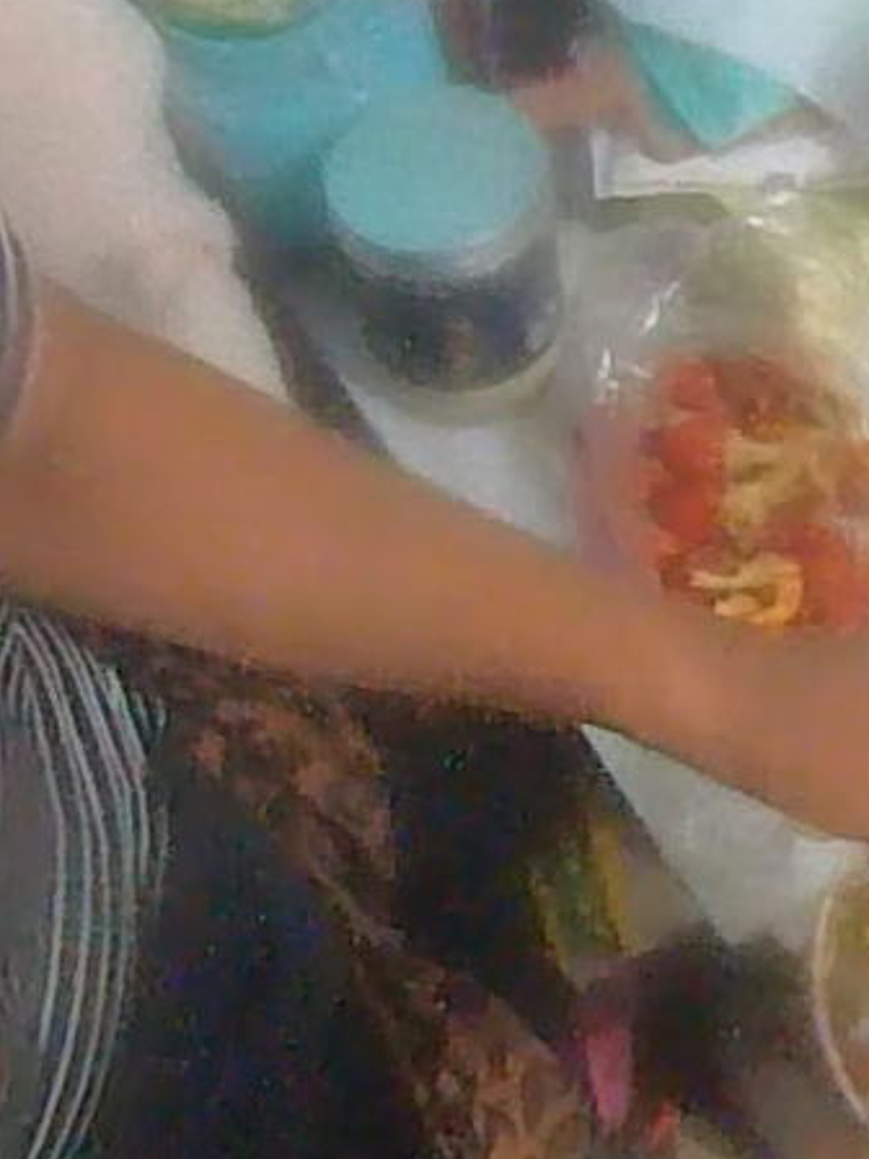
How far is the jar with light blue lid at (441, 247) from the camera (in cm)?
59.7
